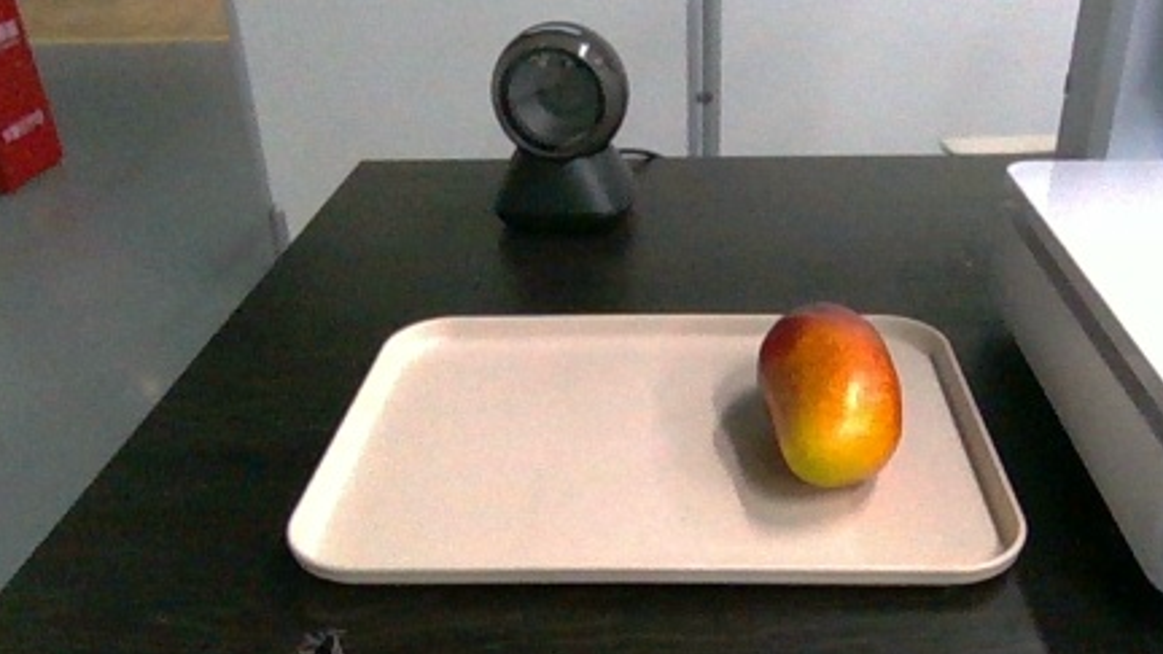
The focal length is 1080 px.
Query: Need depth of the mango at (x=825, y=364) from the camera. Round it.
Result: Roughly 47 cm.
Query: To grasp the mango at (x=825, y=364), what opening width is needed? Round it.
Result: Roughly 6 cm.
